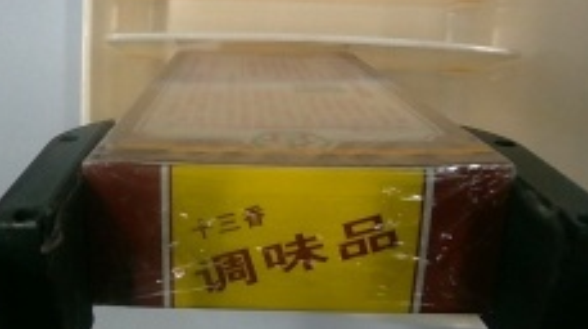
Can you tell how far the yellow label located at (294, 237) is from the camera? Around 6.7cm.
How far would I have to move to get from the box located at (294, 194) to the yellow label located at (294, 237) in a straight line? Around 0.6cm.
